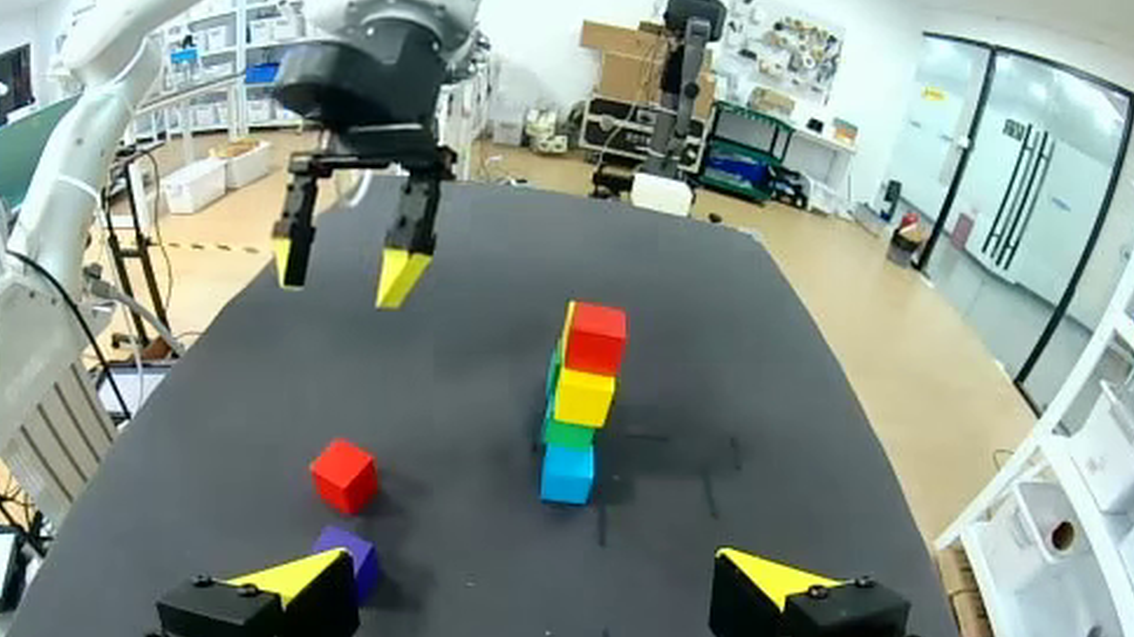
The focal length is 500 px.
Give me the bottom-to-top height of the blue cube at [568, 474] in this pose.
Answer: 31 mm.
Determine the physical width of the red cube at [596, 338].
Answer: 34 mm.
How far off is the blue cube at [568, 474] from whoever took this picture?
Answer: 307 mm.
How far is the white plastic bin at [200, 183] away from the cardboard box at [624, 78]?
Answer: 3085 mm.
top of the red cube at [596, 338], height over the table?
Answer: 118 mm.
